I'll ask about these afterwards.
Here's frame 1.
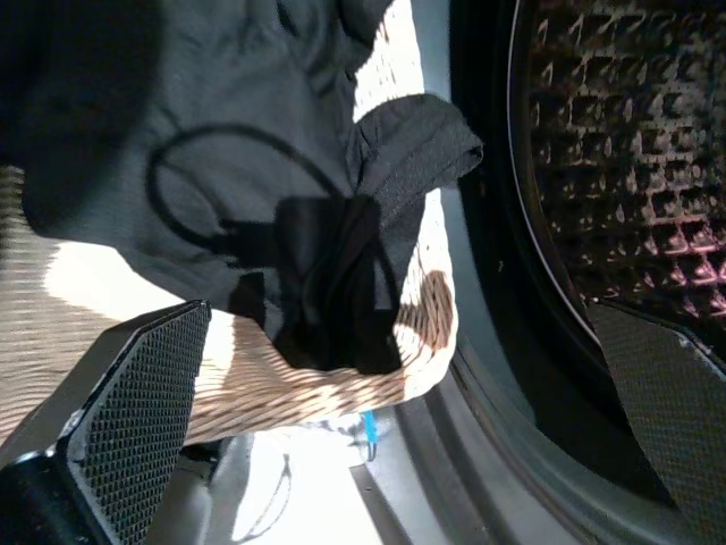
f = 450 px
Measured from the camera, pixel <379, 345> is 238 millimeters away.
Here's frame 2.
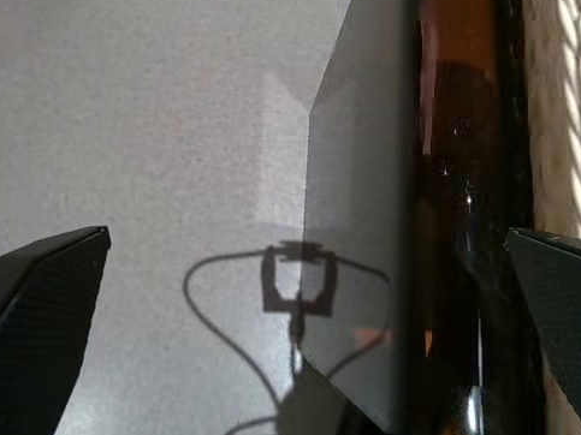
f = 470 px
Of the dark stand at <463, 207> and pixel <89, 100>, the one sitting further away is pixel <89, 100>.
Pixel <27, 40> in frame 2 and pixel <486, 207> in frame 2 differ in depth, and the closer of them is pixel <486, 207> in frame 2.
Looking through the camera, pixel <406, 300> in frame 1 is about 245 millimeters away.
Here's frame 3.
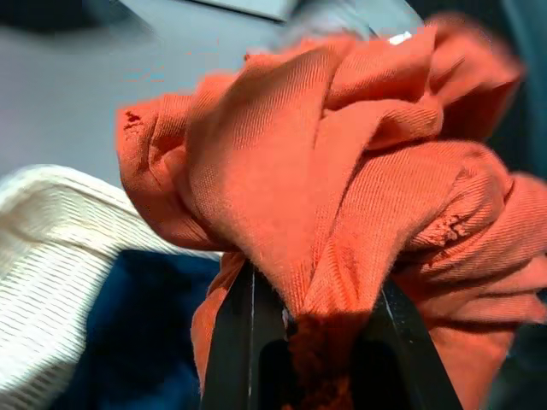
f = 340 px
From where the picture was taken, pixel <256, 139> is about 84 millimeters away.
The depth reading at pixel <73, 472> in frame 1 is 60 millimeters.
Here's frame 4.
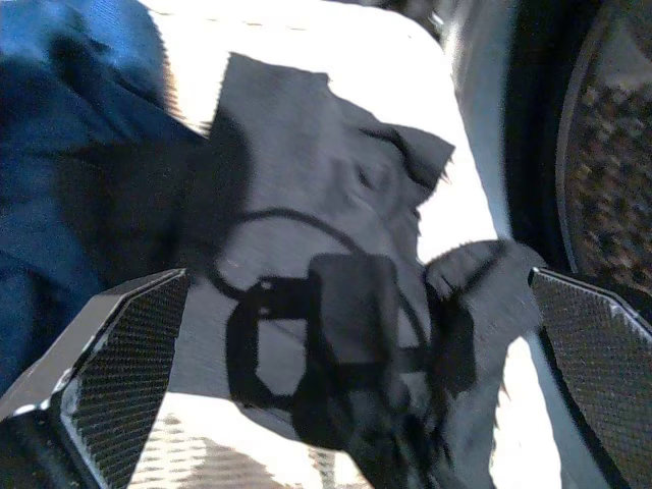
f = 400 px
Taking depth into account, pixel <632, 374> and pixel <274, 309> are 169 millimeters apart.
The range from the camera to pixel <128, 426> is 77 millimeters.
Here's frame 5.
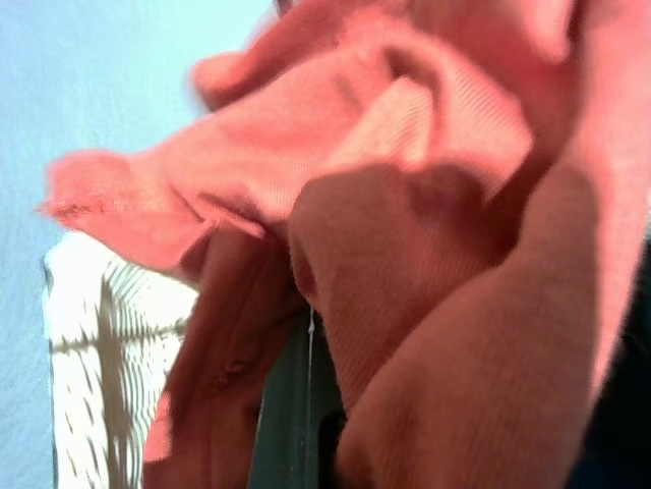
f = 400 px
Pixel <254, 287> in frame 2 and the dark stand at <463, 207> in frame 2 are 391 millimeters apart.
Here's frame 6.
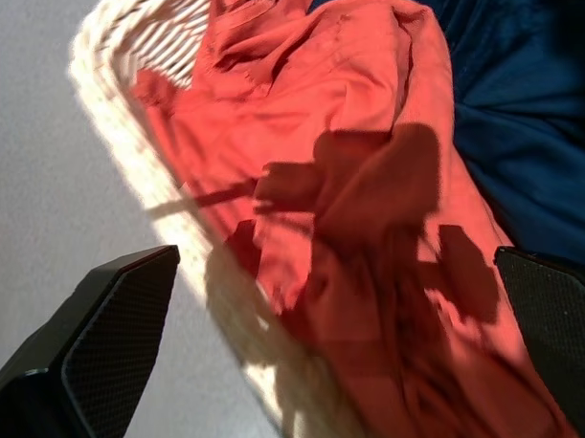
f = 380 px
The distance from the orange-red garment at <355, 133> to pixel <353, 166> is 14 millimeters.
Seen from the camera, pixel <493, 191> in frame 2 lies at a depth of 172 millimeters.
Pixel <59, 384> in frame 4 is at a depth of 60 millimeters.
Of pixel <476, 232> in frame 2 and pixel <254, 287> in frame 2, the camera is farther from pixel <254, 287> in frame 2.
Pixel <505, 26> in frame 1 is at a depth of 277 millimeters.
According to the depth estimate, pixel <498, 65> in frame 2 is 178 millimeters from the camera.
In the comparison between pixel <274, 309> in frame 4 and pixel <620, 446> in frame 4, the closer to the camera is pixel <620, 446> in frame 4.
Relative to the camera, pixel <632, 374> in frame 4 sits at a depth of 74 millimeters.
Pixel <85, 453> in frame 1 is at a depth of 63 millimeters.
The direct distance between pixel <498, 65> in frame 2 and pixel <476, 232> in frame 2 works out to 63 millimeters.
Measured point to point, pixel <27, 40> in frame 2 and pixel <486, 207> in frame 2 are 675 millimeters apart.
